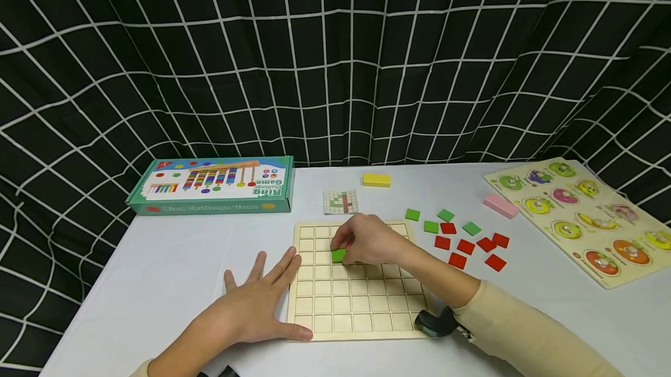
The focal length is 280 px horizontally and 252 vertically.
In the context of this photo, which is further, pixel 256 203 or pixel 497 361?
pixel 256 203

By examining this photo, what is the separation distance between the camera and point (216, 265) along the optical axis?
1.561ft

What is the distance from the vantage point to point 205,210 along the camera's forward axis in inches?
21.45

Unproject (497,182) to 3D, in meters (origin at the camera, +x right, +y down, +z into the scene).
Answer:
(0.352, -0.014, 0.609)

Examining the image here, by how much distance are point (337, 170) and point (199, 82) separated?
1.134 ft

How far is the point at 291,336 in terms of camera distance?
1.249 ft

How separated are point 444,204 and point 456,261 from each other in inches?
5.34

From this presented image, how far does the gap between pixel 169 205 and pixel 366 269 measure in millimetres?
399

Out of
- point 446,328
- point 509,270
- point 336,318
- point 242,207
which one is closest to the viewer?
point 446,328

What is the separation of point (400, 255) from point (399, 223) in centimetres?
17.6

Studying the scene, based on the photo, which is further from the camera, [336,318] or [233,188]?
[233,188]

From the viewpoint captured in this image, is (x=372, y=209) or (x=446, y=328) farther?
(x=372, y=209)

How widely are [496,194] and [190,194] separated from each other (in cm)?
62.2

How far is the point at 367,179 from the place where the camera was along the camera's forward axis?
61.4 centimetres

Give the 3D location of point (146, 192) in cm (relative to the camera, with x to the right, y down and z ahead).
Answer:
(-37.6, 0.8, 54.2)

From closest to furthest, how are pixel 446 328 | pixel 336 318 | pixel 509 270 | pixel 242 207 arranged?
pixel 446 328, pixel 336 318, pixel 509 270, pixel 242 207

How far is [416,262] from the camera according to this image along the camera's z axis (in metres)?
0.36

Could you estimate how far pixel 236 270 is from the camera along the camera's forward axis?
1.543ft

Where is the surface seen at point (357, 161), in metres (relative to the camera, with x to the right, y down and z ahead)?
(0.054, -0.074, 0.686)

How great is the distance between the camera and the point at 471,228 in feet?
1.73

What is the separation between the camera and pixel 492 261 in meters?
0.48

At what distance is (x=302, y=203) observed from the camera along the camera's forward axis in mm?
579

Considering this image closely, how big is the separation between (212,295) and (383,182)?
1.330ft
